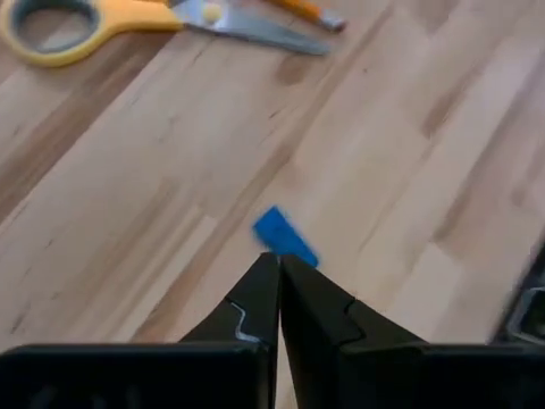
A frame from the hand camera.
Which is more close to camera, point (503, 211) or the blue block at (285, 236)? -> The blue block at (285, 236)
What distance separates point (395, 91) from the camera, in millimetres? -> 267 mm
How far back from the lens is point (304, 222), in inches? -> 9.3 in
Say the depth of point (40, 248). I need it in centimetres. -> 18.0 cm
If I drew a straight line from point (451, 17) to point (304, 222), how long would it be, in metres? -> 0.200 m
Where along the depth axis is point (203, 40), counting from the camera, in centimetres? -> 21.5 cm
